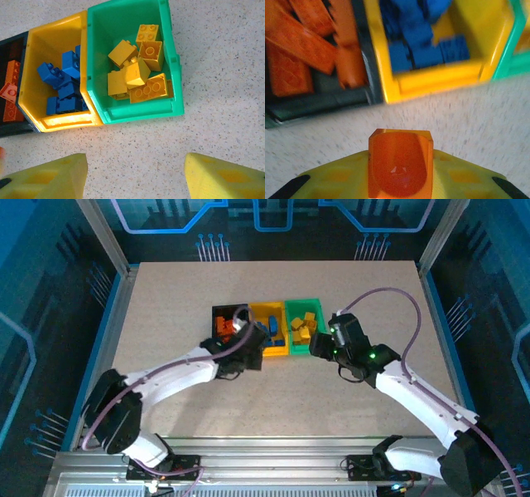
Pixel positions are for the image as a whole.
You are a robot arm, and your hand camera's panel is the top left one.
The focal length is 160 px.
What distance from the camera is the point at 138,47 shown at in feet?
0.952

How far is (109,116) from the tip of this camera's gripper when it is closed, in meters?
0.148

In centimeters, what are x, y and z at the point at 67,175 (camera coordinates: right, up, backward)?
(-2.8, -3.1, -6.8)

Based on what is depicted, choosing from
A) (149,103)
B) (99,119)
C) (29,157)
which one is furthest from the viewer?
(29,157)

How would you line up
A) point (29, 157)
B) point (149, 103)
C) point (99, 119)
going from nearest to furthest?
point (149, 103) → point (99, 119) → point (29, 157)

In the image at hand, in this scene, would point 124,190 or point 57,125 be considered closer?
point 124,190

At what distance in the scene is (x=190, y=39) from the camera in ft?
0.900

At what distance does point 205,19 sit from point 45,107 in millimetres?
316

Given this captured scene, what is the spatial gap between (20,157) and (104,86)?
0.242 meters

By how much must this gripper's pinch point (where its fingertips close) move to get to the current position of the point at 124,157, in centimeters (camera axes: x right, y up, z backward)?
(-1.5, -5.6, -16.5)

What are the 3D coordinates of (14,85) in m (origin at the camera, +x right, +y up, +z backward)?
(-0.240, 0.031, -0.323)

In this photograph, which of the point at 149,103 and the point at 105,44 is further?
the point at 105,44

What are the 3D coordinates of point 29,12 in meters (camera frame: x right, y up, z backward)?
(-0.282, 0.241, -0.437)

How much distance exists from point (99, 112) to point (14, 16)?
446mm

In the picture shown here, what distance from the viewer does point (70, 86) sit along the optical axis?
28.2cm

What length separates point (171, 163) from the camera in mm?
235

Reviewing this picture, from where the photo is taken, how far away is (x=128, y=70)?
238mm

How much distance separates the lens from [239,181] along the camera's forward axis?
6.8cm

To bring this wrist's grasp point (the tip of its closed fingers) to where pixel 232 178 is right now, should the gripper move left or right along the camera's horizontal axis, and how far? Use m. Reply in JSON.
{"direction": "right", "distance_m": 0.043}

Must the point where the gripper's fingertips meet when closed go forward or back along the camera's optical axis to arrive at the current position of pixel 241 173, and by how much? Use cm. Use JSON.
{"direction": "back", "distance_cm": 2.6}

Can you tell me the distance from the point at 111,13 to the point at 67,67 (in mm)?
109

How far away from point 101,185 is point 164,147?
0.119 m

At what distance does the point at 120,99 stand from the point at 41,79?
5.71 inches

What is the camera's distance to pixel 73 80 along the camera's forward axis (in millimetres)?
287

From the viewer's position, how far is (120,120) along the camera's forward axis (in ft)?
0.782

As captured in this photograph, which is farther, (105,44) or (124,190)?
(105,44)

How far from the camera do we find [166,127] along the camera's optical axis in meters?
0.250
